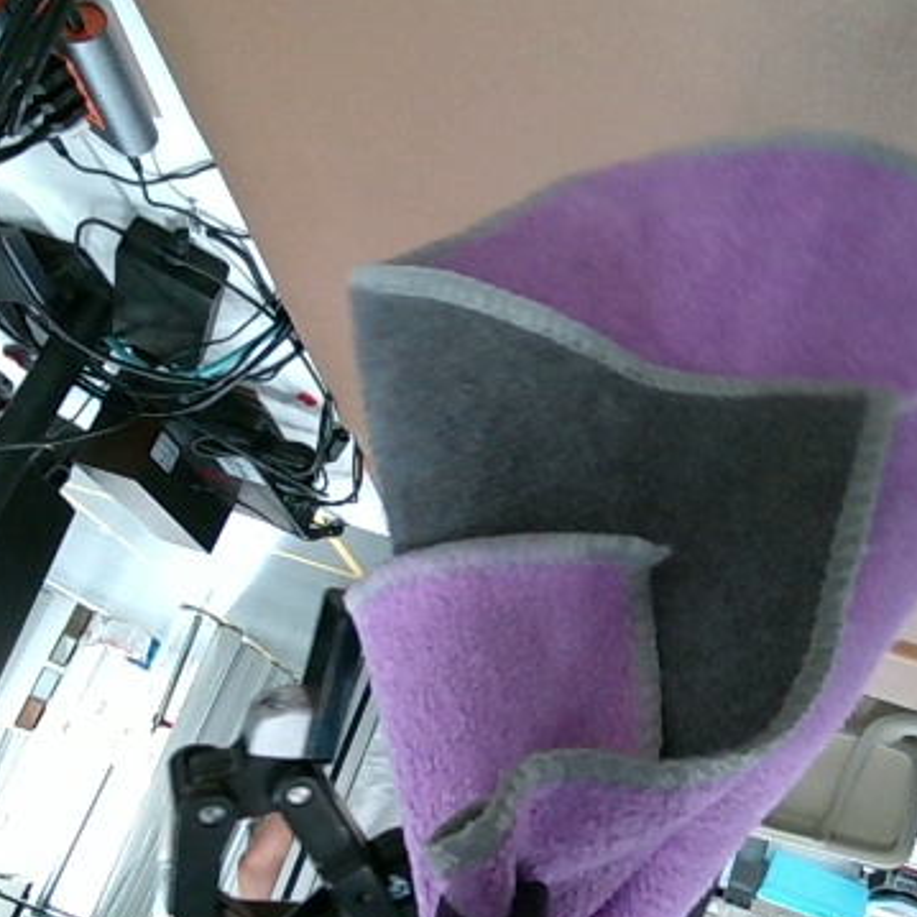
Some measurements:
* **the cloth at pixel 775,361 est. width:** 11.1 centimetres.
